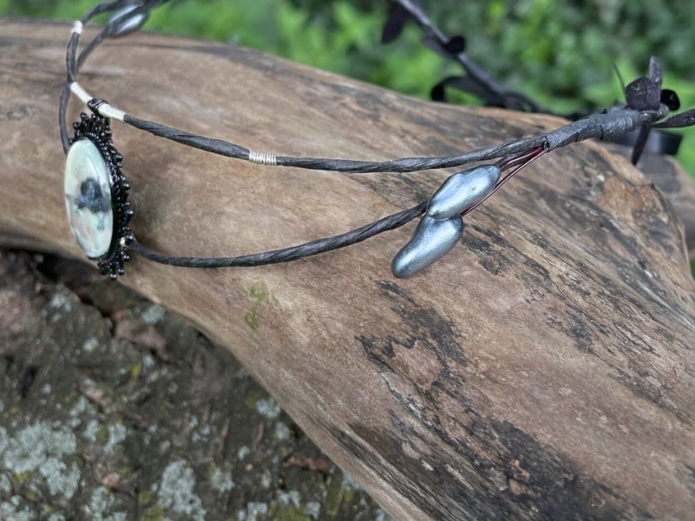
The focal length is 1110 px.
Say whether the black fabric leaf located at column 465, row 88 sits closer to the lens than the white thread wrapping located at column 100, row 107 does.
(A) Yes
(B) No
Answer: (B)
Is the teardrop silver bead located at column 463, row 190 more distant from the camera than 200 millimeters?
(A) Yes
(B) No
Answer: (A)
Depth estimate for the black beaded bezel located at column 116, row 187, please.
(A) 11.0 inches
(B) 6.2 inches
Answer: (A)
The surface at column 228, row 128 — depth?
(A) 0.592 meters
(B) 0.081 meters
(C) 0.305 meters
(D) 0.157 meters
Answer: (C)
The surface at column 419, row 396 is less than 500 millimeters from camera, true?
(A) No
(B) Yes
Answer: (B)
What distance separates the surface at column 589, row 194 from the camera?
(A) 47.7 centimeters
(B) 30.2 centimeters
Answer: (B)
